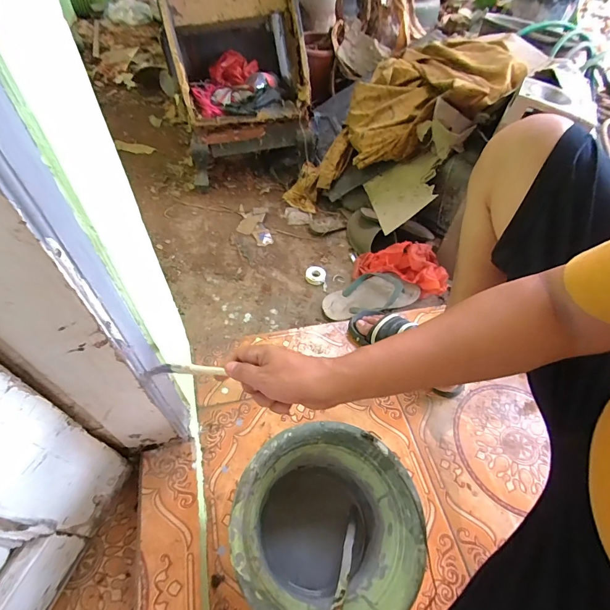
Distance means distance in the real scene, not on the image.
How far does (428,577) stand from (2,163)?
717 mm

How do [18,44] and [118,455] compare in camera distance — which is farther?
[118,455]

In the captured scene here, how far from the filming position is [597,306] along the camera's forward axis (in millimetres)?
292

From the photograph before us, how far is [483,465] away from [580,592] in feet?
1.038

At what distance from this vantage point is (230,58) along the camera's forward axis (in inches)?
49.26

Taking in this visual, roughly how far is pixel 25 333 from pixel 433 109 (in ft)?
2.929

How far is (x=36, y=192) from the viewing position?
247mm

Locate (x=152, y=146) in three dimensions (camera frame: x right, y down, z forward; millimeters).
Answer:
(-544, -566, 1273)

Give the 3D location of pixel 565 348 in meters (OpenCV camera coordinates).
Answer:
(0.248, 0.042, 0.340)

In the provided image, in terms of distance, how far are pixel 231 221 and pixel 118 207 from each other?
0.585 metres

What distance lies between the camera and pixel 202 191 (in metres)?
1.124

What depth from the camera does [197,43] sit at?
1.288 meters

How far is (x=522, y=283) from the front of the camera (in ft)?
1.154

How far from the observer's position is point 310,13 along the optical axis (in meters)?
1.698

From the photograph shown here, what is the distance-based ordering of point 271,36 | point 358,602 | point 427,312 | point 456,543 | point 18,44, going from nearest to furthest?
point 18,44, point 358,602, point 456,543, point 427,312, point 271,36

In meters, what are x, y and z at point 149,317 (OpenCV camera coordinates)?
(-0.271, 0.021, 0.621)

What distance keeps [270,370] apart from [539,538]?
34.9 cm

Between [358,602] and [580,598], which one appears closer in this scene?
[580,598]

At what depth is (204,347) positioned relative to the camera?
785 millimetres

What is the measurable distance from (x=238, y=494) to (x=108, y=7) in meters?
2.486

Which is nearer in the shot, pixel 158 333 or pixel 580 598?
pixel 580 598

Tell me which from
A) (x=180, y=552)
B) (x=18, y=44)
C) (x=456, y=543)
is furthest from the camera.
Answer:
(x=456, y=543)

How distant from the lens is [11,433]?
36.7 centimetres
